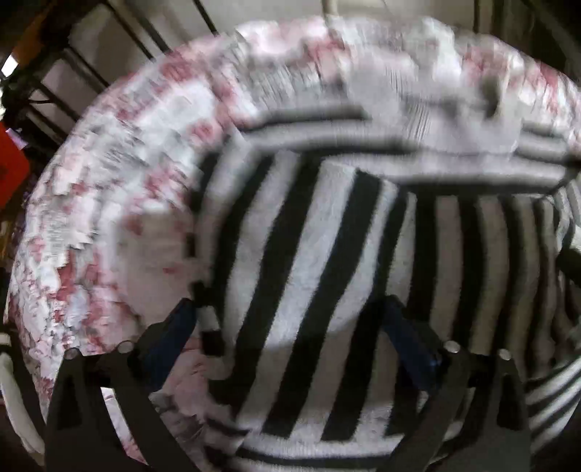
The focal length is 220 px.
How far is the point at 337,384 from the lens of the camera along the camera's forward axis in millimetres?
96

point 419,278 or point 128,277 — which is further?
point 128,277

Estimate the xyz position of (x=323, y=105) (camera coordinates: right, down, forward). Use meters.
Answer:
(0.027, -0.096, 0.139)

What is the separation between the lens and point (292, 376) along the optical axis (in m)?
0.10

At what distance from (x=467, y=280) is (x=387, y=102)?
128 mm

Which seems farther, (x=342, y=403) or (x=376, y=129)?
(x=376, y=129)

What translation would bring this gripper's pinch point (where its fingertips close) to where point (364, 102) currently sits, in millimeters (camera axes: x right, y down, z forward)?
(55, -131, 0)

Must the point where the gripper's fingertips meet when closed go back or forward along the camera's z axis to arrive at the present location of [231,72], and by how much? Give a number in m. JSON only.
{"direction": "forward", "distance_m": 0.039}

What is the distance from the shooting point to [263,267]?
0.384 feet

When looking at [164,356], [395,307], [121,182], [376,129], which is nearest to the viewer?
[164,356]

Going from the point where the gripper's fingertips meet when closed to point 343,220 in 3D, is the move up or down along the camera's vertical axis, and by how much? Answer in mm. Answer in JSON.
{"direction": "up", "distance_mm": 44}

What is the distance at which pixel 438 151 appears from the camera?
0.368ft

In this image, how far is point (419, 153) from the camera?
0.12 metres

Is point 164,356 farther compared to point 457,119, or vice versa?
point 457,119

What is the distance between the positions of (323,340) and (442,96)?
193 mm

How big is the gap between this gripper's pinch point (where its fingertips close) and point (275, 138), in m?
0.10

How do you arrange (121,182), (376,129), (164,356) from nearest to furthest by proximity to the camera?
(164,356) → (376,129) → (121,182)

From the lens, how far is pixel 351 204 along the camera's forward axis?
0.12 m

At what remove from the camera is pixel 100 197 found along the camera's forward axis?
0.18 meters

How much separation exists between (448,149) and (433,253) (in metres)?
0.07

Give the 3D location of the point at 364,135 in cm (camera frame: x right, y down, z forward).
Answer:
(4.9, -6.5, 12.6)

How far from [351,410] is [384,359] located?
0.03 m

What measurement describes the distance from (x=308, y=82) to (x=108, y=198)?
0.722 ft

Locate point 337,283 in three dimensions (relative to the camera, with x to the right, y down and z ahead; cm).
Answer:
(2.6, 2.3, 10.8)

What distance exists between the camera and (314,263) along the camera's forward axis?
4.43 inches

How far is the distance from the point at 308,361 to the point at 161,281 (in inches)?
4.12

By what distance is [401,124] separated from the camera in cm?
12.1
